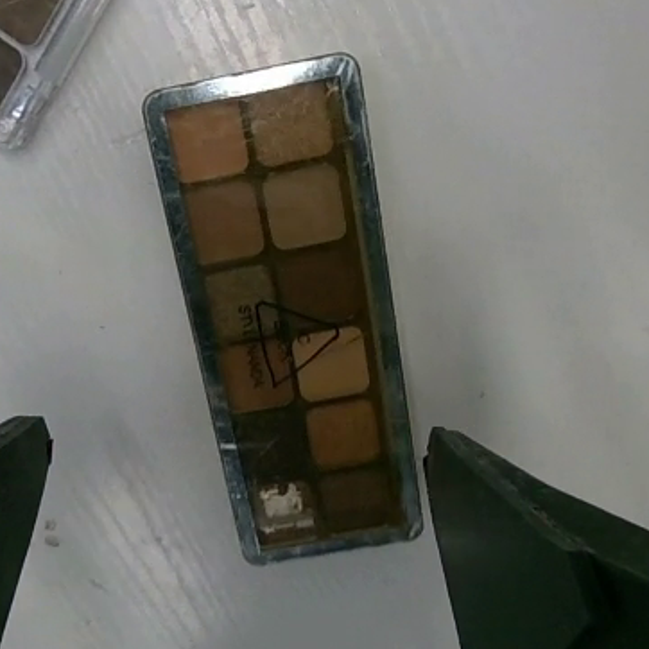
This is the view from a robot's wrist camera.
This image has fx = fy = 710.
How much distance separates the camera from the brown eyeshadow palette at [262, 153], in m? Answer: I'd say 0.173 m.
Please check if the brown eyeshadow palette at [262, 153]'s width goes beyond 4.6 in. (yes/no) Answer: No.
